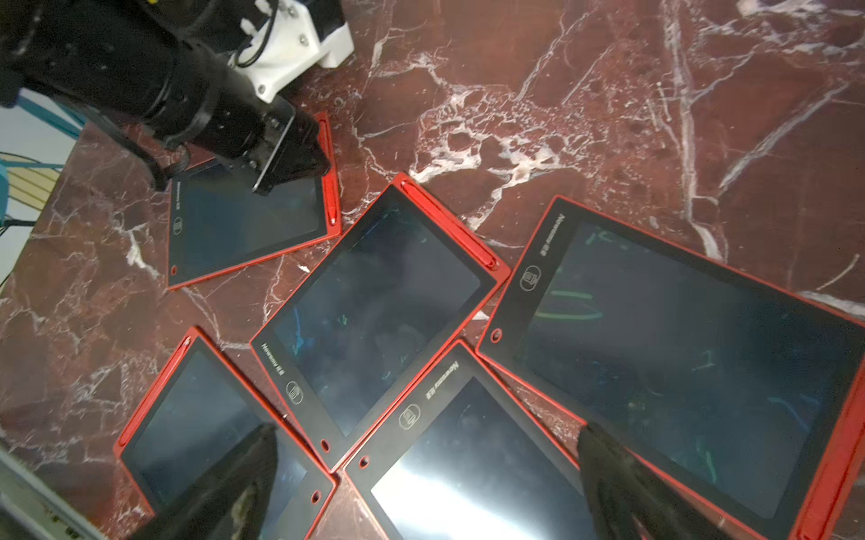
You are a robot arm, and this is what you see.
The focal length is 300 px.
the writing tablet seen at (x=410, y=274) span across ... 0.14 metres.
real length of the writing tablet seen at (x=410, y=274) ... 0.22 metres.
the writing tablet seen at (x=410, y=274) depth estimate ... 0.28 metres.
